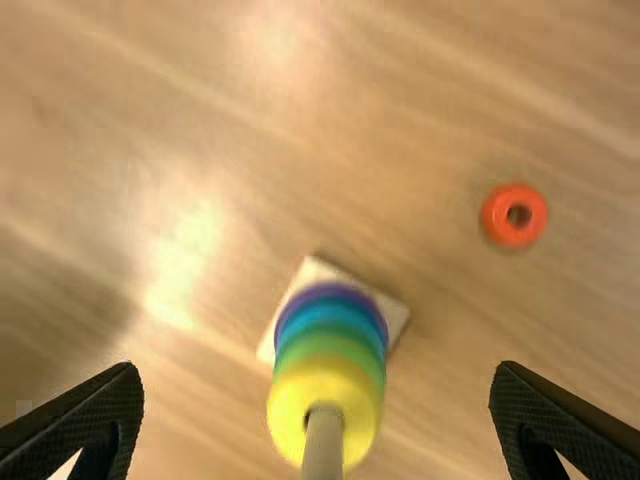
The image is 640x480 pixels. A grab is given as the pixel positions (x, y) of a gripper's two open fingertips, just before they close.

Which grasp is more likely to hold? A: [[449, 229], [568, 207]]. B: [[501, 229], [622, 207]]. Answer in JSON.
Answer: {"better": "A", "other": "finger_hits_object"}

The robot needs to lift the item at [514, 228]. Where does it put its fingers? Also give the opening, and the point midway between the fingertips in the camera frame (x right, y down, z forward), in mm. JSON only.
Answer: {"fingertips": [[506, 259], [508, 172]], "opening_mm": 63, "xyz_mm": [141, -18, 280]}

